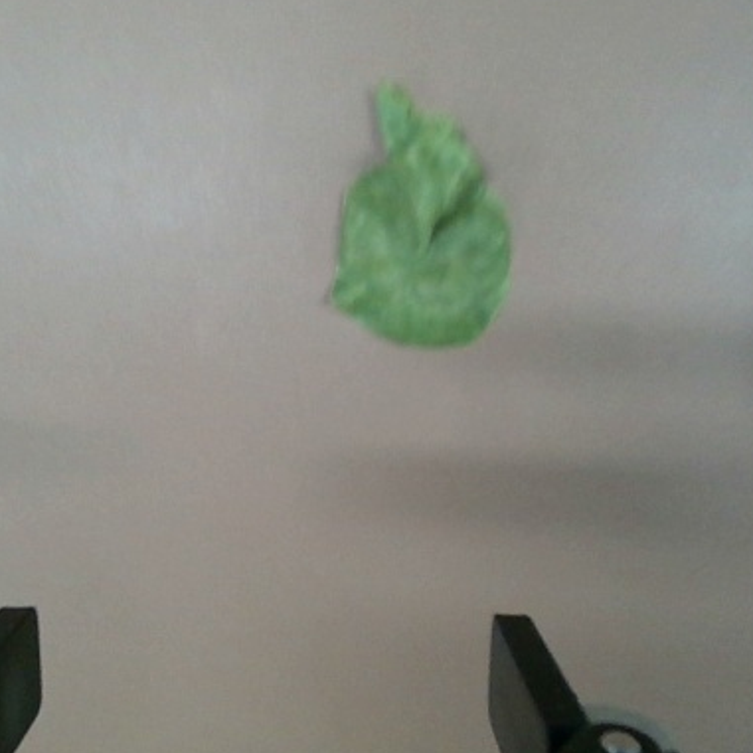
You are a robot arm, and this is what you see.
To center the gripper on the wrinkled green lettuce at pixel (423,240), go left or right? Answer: right
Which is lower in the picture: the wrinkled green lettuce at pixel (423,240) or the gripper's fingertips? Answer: the gripper's fingertips
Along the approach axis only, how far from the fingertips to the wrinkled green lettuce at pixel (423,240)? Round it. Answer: 10 in
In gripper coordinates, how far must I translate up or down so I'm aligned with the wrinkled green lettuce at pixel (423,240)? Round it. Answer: up 4 in
